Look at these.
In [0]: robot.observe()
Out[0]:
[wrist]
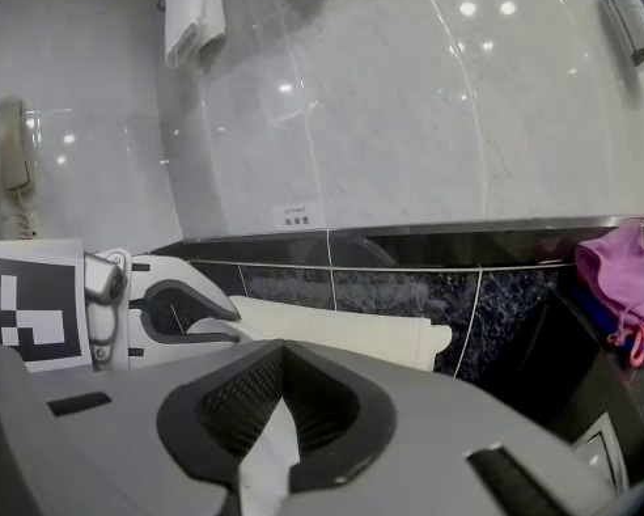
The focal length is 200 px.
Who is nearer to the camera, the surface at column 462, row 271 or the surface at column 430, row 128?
surface at column 430, row 128

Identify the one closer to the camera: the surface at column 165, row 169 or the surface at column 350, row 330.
surface at column 350, row 330

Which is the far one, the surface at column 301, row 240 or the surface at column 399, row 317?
surface at column 301, row 240

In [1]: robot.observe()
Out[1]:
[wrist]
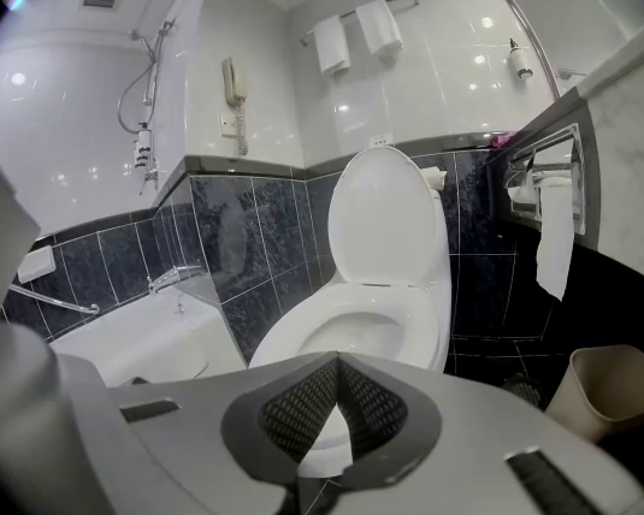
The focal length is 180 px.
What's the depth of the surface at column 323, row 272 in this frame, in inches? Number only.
39.8

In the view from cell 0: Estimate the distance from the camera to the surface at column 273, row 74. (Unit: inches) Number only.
9.5

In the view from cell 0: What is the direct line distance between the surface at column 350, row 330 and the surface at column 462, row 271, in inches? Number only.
7.3

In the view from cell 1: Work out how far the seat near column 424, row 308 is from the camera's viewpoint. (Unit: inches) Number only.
14.2

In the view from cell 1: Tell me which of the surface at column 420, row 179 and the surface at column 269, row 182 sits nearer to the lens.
surface at column 420, row 179

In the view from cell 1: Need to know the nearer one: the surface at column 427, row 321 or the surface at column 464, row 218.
surface at column 427, row 321

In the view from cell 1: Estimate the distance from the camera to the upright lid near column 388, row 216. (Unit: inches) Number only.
20.5

